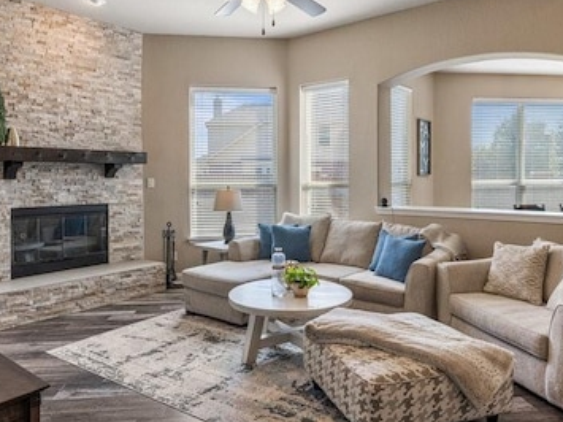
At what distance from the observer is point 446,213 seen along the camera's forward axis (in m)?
4.86

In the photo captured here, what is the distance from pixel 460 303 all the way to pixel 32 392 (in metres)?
3.15

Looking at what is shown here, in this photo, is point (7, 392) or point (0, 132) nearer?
point (7, 392)

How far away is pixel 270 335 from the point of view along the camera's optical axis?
12.1 feet

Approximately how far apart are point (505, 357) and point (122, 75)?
16.6ft

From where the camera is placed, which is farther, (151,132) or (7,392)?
(151,132)

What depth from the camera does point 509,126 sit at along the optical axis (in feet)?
24.4

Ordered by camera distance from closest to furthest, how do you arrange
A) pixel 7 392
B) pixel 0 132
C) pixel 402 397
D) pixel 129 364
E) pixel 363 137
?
pixel 7 392 < pixel 402 397 < pixel 129 364 < pixel 0 132 < pixel 363 137

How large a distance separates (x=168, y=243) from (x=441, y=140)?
4368 mm

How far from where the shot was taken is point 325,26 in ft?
18.3

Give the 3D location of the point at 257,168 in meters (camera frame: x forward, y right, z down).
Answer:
(6.19, -0.30, -0.56)

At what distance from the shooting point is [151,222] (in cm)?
610

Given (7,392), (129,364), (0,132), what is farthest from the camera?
(0,132)

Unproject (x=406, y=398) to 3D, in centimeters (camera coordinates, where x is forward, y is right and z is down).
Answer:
(241, 62, 92)

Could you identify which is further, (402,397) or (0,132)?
(0,132)

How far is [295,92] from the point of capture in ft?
19.8

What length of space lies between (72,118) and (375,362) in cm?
436

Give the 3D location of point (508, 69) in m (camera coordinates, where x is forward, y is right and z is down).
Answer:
(7.03, 3.43, -2.15)

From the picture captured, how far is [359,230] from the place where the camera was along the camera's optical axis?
197 inches

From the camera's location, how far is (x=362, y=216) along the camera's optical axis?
5.56m

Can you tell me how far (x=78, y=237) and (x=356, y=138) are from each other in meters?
3.37

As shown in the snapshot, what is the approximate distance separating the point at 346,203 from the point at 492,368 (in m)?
3.36

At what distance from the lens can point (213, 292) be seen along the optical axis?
452 cm
